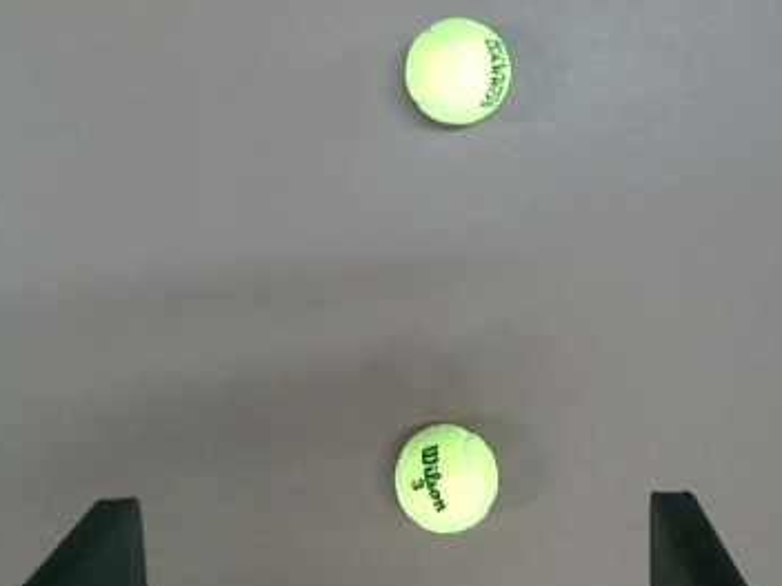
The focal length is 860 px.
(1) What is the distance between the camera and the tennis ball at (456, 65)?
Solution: Somewhere near 0.523 metres.
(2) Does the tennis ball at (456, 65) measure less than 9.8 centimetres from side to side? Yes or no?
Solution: Yes
